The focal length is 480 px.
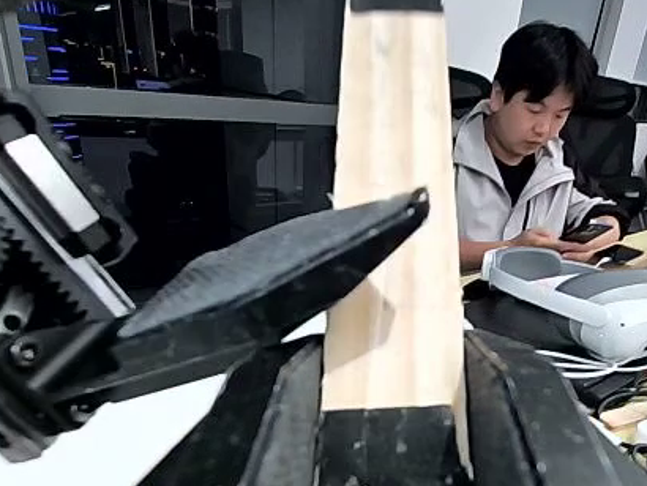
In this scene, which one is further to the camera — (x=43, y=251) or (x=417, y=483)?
(x=43, y=251)

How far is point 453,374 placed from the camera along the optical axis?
0.089 metres

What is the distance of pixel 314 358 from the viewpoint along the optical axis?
88 millimetres

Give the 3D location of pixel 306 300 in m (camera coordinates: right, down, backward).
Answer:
(-0.003, 0.012, -0.097)

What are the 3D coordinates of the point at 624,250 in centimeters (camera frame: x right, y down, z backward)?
(70.2, 1.1, -104.9)

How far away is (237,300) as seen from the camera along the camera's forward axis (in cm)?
9.7

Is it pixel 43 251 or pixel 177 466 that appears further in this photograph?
pixel 43 251

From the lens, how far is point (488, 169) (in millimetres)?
1105

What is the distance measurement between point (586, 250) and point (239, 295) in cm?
103.3

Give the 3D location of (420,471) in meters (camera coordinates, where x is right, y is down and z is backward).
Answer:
(0.017, 0.040, -0.079)

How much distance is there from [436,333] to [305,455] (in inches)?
1.39

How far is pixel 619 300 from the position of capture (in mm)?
551

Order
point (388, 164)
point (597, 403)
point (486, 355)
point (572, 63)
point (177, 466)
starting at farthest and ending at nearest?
point (572, 63)
point (597, 403)
point (388, 164)
point (486, 355)
point (177, 466)

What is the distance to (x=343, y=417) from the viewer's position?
0.285 feet

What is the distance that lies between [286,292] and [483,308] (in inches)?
26.90

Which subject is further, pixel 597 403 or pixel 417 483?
pixel 597 403

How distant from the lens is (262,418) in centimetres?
6.5

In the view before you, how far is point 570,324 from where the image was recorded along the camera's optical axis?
58.4 cm

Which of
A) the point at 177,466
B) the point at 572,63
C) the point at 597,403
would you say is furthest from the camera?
the point at 572,63

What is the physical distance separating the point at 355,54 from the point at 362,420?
96 millimetres

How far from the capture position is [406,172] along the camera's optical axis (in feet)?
0.377

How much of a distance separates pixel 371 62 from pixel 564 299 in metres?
0.551

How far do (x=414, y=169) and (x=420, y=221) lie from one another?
0.082 feet
